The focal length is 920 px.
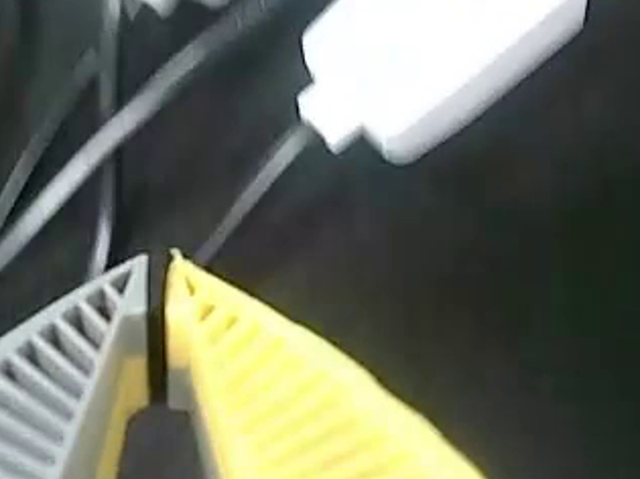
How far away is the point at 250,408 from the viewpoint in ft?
0.332

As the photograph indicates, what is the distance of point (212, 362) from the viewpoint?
0.355 feet

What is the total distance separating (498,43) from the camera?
158 mm

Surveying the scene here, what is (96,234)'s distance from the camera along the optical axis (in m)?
0.180

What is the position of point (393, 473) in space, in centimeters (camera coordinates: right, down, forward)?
(0.7, 2.2, 9.3)

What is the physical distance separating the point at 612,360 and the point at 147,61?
10.5 centimetres

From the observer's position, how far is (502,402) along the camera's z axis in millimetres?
180

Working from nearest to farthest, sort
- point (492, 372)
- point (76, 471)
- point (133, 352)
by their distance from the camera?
1. point (76, 471)
2. point (133, 352)
3. point (492, 372)

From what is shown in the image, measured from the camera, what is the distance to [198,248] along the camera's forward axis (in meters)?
0.183

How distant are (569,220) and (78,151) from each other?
0.096 metres

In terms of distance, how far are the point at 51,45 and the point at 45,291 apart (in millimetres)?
51

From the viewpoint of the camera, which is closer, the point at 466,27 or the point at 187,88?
the point at 466,27

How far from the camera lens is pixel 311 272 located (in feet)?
0.597

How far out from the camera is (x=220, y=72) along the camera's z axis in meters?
0.185

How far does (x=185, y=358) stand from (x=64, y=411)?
0.021 m

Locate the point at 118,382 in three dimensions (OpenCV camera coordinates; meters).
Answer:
(-0.024, 0.017, 0.110)
